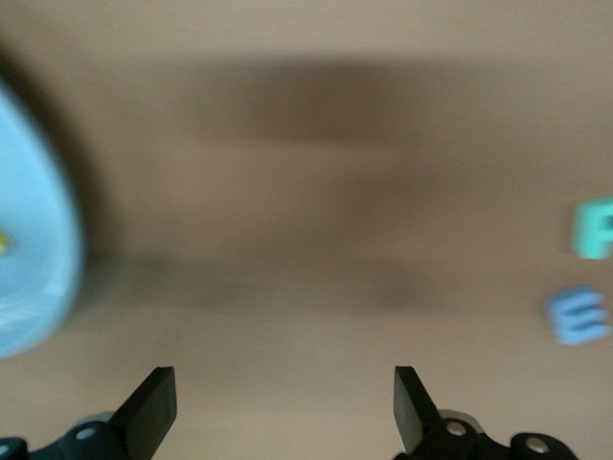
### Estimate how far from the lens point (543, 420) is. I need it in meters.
0.263 m.

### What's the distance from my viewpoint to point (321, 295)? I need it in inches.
Its depth is about 8.4 in.

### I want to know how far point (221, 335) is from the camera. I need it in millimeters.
It's roughly 229 mm from the lens.

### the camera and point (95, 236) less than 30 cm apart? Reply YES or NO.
YES

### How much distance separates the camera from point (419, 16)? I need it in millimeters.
I'd say 144 mm.

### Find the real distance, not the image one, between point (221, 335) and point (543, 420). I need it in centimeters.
Just about 23.5 cm.

